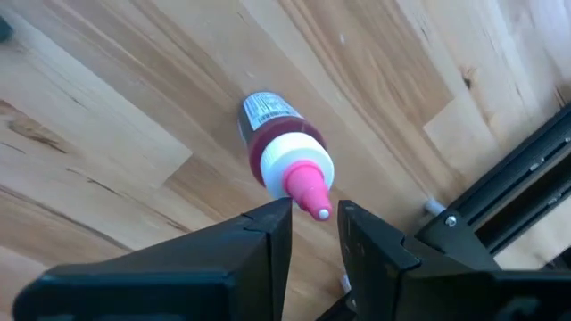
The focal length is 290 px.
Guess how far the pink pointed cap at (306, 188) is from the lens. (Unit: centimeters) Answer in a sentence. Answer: The depth is 10.2cm.
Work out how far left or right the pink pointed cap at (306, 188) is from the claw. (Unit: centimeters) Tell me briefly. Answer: Something like 0.5cm left.
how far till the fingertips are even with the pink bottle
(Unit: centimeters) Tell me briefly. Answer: 0.9cm or so.
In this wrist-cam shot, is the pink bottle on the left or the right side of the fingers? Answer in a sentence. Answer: The answer is left.
